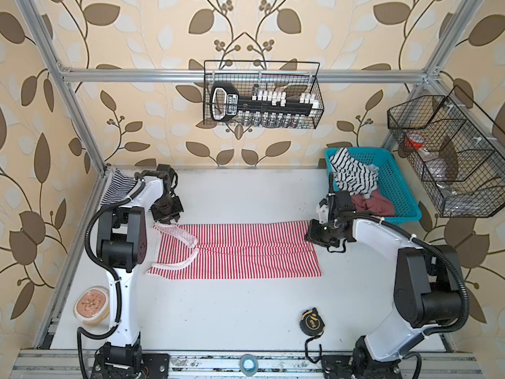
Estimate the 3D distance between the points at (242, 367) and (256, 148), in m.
0.79
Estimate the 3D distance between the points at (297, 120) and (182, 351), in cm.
75.5
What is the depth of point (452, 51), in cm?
85.5
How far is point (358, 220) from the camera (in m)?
0.67
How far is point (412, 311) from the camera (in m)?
0.48
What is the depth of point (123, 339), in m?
0.65
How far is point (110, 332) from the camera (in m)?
0.65
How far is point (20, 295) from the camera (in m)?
0.78
